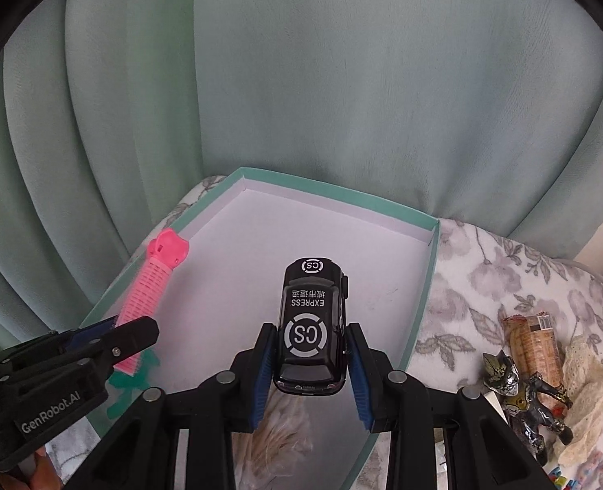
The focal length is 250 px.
<question>Camera distance of pixel <204, 206>? Answer in millimeters. No need to be exact.</question>
<answer>254</answer>
<question>Pixel <264, 469>: more than 48 millimeters from the lens or not? Reply YES or NO.</question>
<answer>YES.</answer>
<question>Which is further off, pixel <427, 429> or pixel <277, 121>?</question>
<answer>pixel <277, 121></answer>
<question>Depth of pixel <411, 204> minus depth of pixel <354, 266>? Answer in millimeters. No need to be exact.</question>
<answer>40</answer>
<question>Need depth of pixel <430, 193> from the camera. Answer in millimeters. No need to be exact.</question>
<answer>230</answer>
<question>Straight-line distance, pixel <264, 469> to pixel <277, 121>? Answer in millimeters. No need to be exact.</question>
<answer>278</answer>
<question>What's the as-the-crow-flies distance from pixel <411, 204> to pixel <204, 206>? Answer in millimeters. No need to be exact.</question>
<answer>223</answer>
